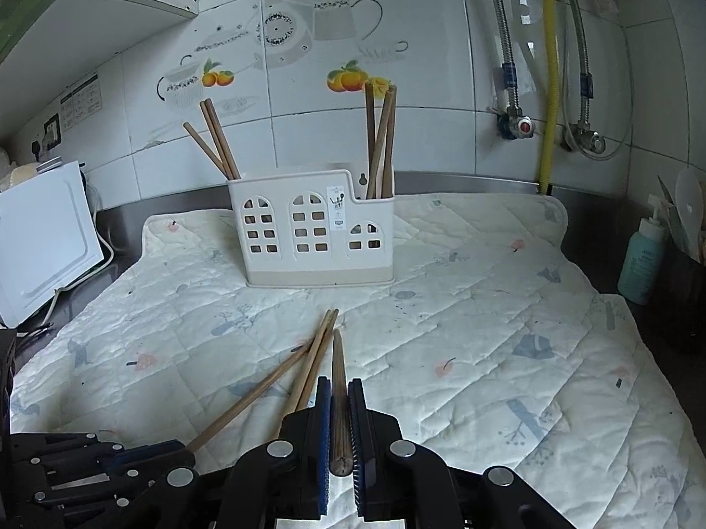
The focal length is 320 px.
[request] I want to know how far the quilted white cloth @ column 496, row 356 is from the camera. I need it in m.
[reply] approximately 0.260 meters
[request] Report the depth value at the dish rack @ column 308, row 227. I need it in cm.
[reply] approximately 35.8 centimeters
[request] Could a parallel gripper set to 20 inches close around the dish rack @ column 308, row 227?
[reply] yep
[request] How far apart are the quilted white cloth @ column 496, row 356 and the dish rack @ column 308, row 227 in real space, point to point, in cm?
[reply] approximately 24.2 centimeters
